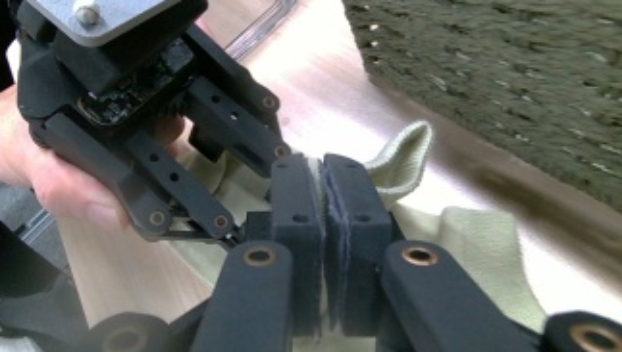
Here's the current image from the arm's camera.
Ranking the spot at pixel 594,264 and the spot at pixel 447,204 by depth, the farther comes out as the spot at pixel 447,204.
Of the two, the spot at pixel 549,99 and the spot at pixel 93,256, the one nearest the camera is the spot at pixel 549,99.
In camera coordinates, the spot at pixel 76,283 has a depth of 0.228 m.
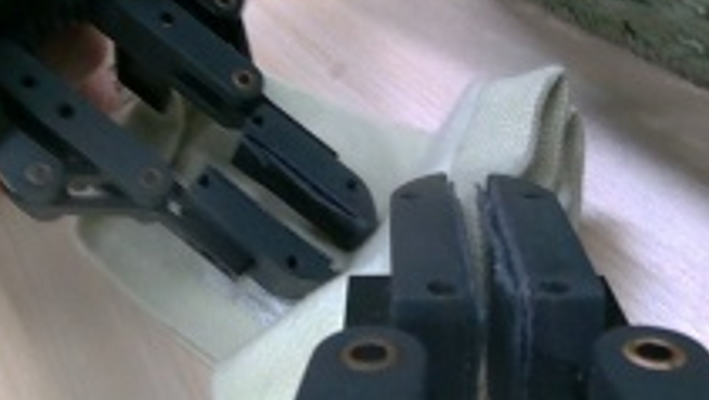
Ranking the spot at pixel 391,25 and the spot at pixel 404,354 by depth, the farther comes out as the spot at pixel 391,25.
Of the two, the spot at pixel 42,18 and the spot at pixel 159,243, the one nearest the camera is the spot at pixel 42,18.
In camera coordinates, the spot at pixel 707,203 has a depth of 0.153 m.
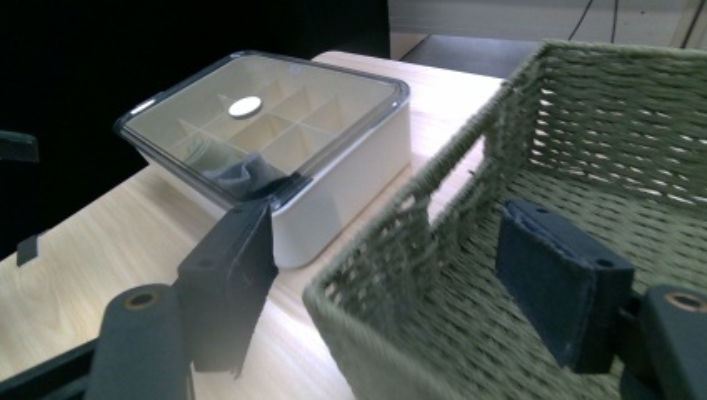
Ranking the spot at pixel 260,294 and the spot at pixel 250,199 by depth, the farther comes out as the spot at pixel 250,199.
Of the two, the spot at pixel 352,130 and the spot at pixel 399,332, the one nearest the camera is the spot at pixel 399,332.
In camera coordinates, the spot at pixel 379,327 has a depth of 0.219 m.
